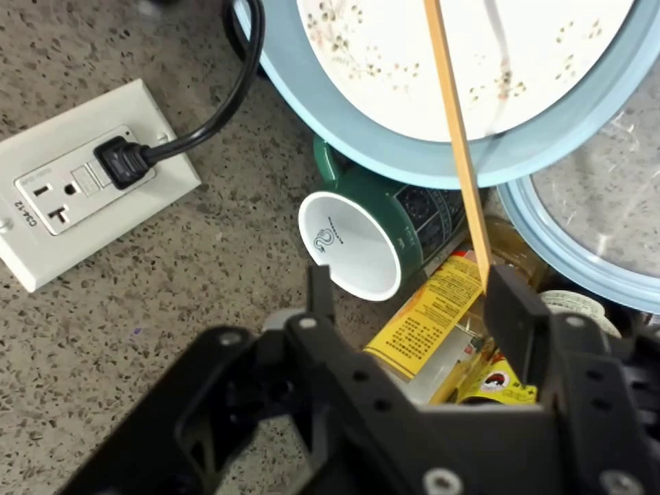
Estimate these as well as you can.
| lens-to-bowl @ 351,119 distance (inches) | 12.1 |
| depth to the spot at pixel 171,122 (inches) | 11.9 |
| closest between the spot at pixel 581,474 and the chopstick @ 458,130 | spot at pixel 581,474 |
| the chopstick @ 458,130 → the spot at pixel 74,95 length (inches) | 7.8 |
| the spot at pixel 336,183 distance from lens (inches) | 12.9 |
